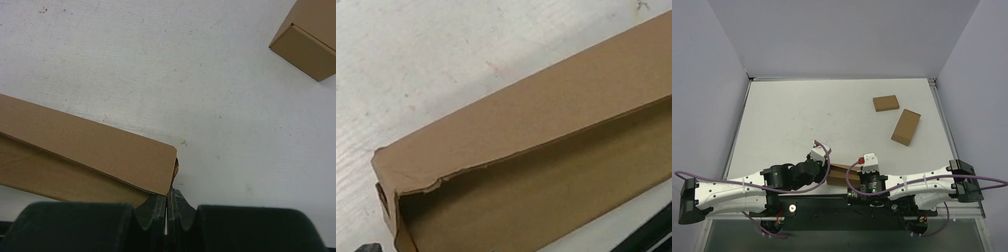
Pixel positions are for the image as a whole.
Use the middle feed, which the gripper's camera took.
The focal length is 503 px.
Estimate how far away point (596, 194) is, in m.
0.195
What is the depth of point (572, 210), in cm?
19.3
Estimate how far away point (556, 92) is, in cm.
19.5
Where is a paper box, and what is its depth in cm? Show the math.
Position in the image: (577, 147)
Opposite edges: (567, 59), (635, 195)
Apparent size = sqrt((635 - 567)^2 + (195 - 59)^2) = 152 px
Real size ≈ 6.2 cm
Distance from the camera = focal length * real size / apparent size = 503 * 6.2 / 152 = 20.5 cm
